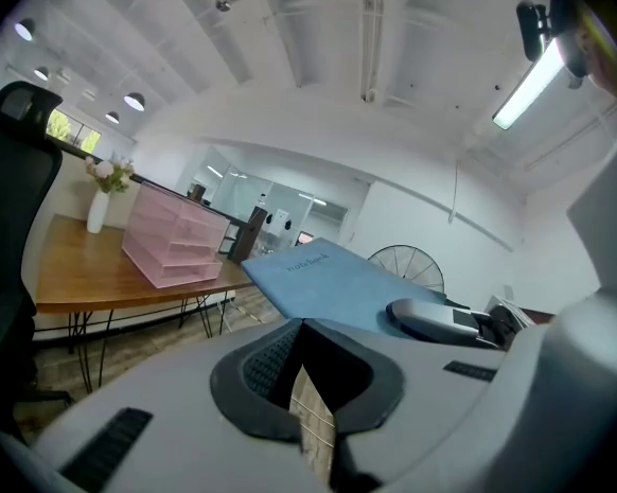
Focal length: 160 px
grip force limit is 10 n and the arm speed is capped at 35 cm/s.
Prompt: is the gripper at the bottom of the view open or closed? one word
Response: open

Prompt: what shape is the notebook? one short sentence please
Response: it's a flat rectangle.

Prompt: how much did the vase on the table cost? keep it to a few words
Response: can't tell from the photo

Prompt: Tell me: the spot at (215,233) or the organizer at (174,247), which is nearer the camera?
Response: The organizer at (174,247).

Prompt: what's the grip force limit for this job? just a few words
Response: 10 n

